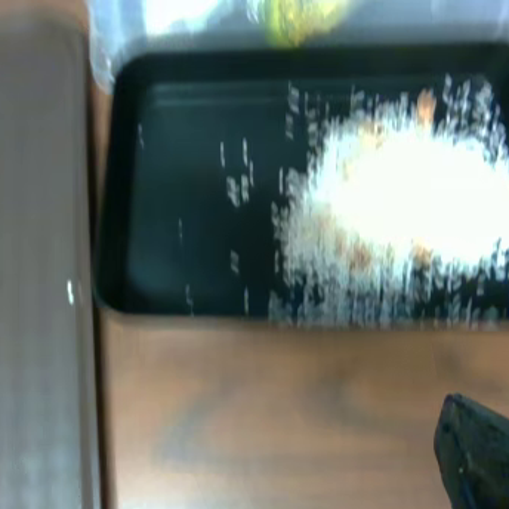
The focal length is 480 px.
how far ahead of the gripper tips is the black tray at (x=199, y=101) along its axis
Round it.
Answer: about 30 cm
how much sideways and how much vertical for the gripper to target the black tray at (x=199, y=101)
Round it.
Answer: right: 0 cm, up: 3 cm
